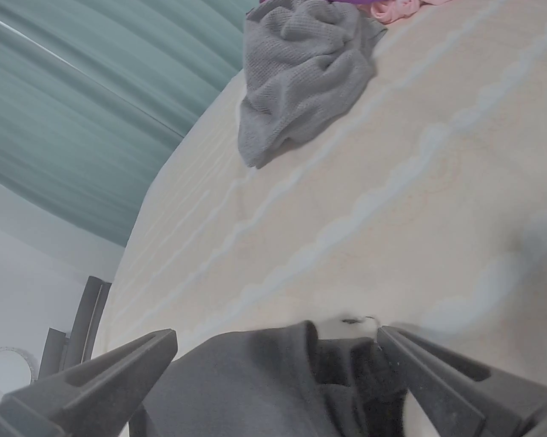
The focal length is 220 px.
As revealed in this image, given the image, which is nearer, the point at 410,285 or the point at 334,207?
the point at 410,285

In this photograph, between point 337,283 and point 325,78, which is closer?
point 337,283

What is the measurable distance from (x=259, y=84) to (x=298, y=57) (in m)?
0.051

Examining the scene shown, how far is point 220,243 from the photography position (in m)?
0.243

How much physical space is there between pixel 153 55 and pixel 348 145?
58.59 inches

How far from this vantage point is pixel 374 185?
13.2 centimetres

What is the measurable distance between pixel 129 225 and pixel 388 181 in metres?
2.459

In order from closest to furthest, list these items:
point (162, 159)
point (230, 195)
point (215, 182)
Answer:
1. point (230, 195)
2. point (215, 182)
3. point (162, 159)

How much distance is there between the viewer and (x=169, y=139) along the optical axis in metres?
1.456

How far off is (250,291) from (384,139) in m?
0.153

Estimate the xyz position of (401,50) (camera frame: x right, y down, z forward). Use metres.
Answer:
(0.129, -0.171, 0.172)

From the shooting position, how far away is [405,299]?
0.298 feet

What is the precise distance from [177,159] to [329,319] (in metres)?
0.977

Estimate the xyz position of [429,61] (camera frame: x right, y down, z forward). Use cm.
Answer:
(13.2, -13.4, 13.9)

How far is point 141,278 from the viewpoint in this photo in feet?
1.503

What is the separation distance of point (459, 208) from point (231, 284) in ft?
0.589

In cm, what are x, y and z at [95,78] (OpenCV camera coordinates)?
(-115.1, -91.7, 103.1)

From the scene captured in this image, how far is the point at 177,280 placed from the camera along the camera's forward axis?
0.966 feet

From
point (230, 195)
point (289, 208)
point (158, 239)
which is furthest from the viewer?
point (158, 239)

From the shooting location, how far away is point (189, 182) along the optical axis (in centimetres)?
49.9

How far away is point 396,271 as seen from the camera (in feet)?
0.329

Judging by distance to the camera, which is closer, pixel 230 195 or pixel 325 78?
pixel 325 78

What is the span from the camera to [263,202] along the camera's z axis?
21.7cm
